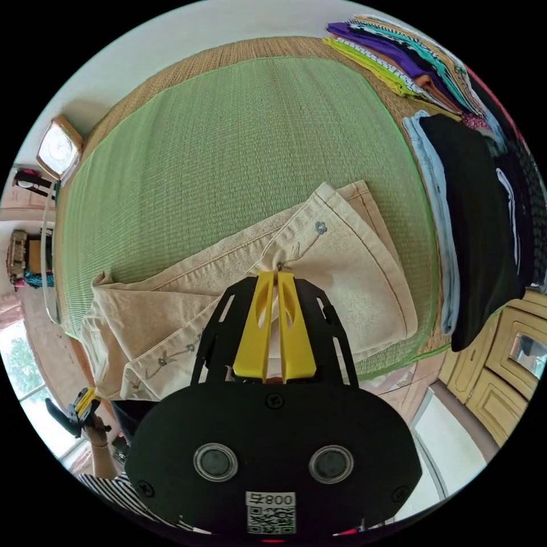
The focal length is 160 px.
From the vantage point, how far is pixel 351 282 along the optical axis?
16.7cm

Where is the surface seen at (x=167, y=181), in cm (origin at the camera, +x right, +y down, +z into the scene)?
(-16.6, -14.8, 18.5)

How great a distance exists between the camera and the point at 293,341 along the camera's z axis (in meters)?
0.072

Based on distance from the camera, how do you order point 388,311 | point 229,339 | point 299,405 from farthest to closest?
1. point 388,311
2. point 229,339
3. point 299,405

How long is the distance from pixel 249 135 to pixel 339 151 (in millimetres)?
126

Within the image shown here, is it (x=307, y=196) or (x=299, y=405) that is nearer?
(x=299, y=405)

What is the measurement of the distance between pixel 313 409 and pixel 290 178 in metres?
0.211

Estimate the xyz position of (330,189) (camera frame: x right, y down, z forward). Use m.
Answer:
(0.064, -0.103, 0.163)

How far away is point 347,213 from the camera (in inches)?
6.36

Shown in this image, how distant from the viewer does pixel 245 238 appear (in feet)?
0.593

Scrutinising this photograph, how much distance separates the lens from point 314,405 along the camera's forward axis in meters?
0.043

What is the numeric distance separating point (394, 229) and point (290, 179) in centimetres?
14.7

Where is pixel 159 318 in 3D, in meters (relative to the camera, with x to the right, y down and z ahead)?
(-0.169, 0.058, 0.194)

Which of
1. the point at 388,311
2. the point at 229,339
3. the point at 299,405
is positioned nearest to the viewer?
the point at 299,405

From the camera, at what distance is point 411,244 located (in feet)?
0.543

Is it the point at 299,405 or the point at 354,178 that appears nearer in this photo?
the point at 299,405

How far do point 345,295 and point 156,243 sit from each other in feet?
0.871

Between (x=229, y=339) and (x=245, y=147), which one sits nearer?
(x=229, y=339)

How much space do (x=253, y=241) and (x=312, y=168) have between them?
11.9cm

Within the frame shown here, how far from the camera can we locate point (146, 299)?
0.195 metres

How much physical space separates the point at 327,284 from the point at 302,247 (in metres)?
0.049

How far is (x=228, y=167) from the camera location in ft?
0.581

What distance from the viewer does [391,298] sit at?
161mm
